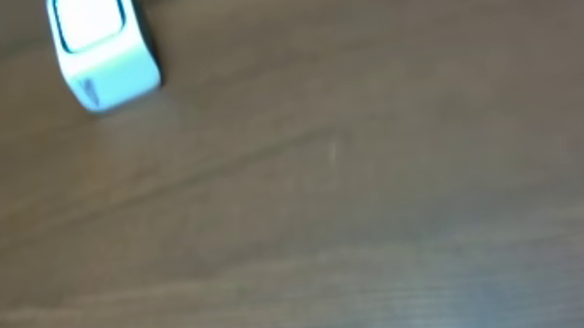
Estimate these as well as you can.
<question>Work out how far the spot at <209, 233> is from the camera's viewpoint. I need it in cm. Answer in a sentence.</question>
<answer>The distance between the lens and the spot at <209, 233> is 45 cm.</answer>
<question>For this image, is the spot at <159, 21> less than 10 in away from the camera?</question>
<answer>No.</answer>
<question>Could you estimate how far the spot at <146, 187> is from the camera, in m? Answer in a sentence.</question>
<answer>The range from the camera to the spot at <146, 187> is 0.50 m.</answer>
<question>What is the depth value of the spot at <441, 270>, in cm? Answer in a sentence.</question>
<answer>The range from the camera to the spot at <441, 270> is 38 cm.</answer>
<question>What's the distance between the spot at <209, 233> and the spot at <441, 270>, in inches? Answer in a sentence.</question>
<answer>The Euclidean distance from the spot at <209, 233> to the spot at <441, 270> measures 7 in.</answer>
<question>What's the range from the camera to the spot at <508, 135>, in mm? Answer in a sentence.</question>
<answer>From the lens, the spot at <508, 135> is about 429 mm away.</answer>
